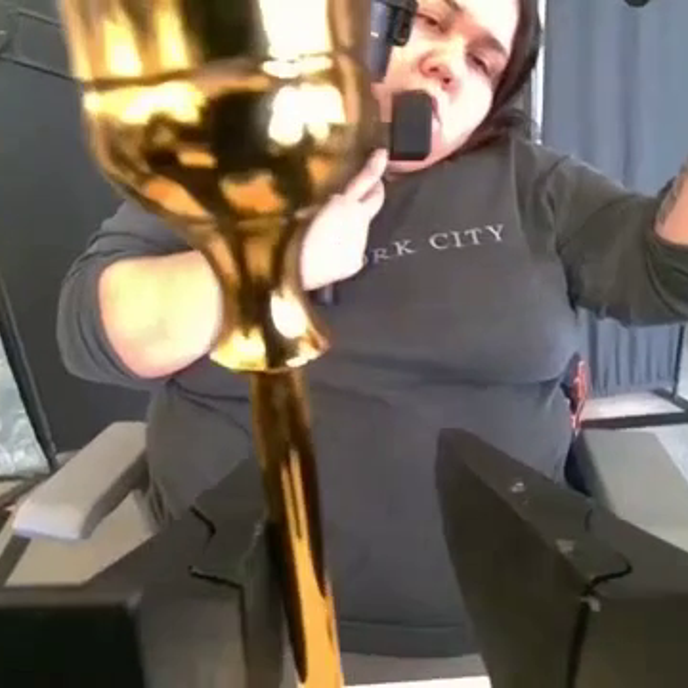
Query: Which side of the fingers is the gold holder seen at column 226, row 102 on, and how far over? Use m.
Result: 0.020 left
